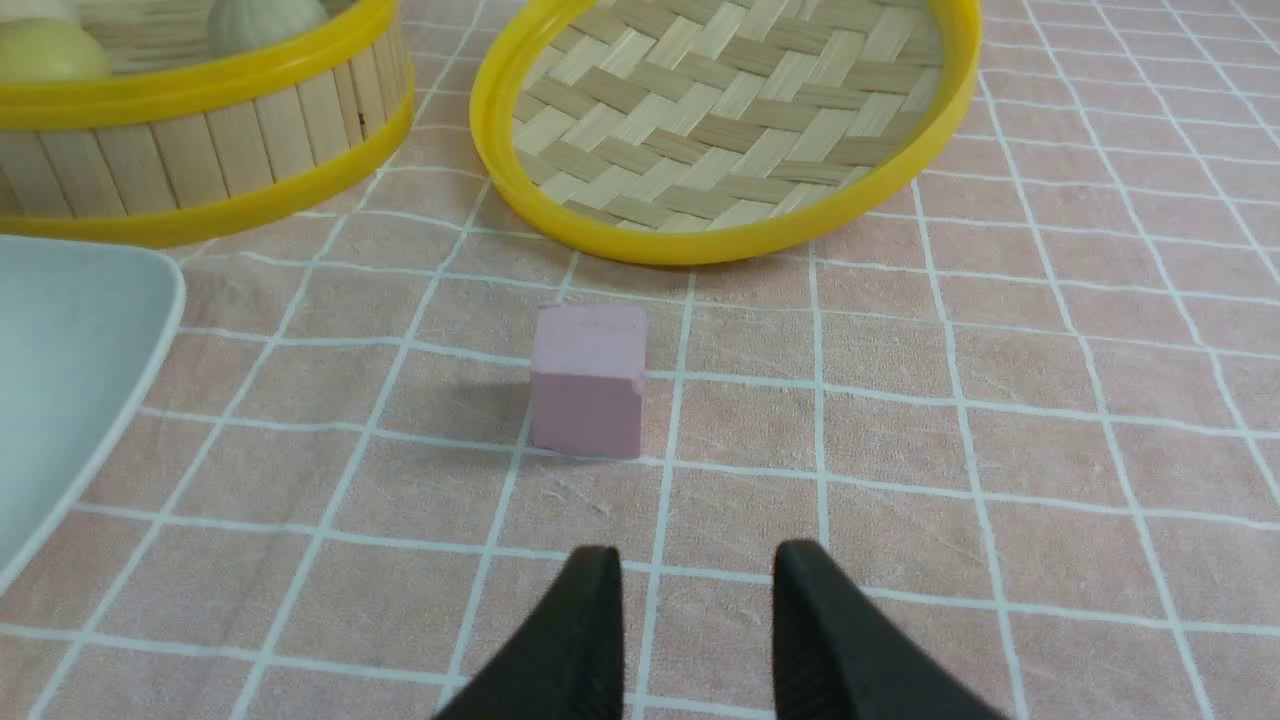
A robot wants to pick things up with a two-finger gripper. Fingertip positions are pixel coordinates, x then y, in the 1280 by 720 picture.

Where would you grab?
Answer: [[504, 398], [678, 404]]

